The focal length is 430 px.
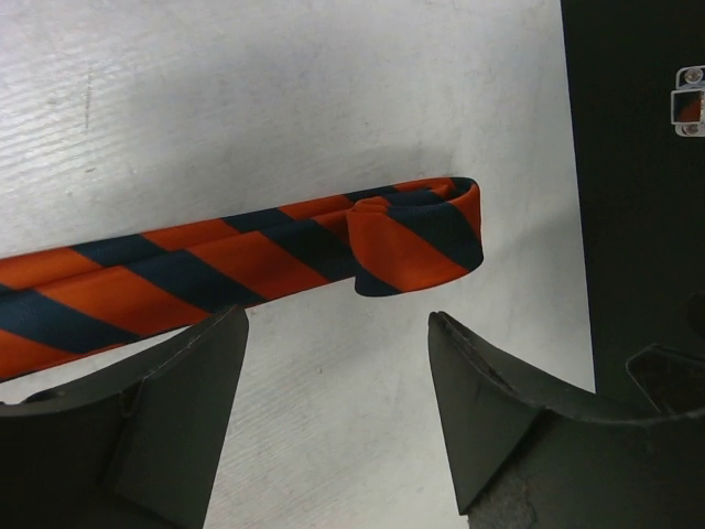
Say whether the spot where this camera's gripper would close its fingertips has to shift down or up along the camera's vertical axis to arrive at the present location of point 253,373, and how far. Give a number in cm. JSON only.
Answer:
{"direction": "down", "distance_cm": 3.6}

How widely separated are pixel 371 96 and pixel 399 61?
2.1 centimetres

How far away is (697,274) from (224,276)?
241mm

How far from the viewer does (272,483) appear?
24.6 cm

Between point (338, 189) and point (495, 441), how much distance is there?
15.1 centimetres

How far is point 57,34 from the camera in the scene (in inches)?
5.91

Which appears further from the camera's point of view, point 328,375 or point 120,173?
point 328,375

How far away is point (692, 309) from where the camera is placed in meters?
0.182

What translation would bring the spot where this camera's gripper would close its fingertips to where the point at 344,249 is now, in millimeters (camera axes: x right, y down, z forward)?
(2, -27, 61)

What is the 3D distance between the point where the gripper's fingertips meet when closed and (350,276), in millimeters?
75

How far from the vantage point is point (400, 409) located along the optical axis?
26.8cm

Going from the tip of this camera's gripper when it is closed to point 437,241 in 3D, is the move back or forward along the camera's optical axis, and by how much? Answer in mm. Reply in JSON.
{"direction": "forward", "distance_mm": 28}

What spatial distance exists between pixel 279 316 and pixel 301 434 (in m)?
0.075

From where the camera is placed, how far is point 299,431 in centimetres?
24.2

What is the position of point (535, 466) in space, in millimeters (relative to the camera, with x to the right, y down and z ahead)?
(27, 28, 62)

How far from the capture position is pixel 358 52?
193 millimetres

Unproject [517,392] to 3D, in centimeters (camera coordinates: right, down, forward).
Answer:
(3.0, 2.2, 7.8)

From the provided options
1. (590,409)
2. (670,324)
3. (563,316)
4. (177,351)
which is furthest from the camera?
(563,316)

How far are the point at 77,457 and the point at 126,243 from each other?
0.443 feet

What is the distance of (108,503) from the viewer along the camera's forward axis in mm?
70

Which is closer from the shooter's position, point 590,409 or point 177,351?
point 590,409

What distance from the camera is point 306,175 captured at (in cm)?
20.1

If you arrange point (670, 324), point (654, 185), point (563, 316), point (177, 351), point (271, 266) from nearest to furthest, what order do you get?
point (177, 351) → point (271, 266) → point (654, 185) → point (670, 324) → point (563, 316)

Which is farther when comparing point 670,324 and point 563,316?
point 563,316

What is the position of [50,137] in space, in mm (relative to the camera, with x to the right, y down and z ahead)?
(-111, -49, 158)

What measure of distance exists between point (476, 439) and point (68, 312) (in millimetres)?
160

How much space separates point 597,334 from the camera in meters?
0.315
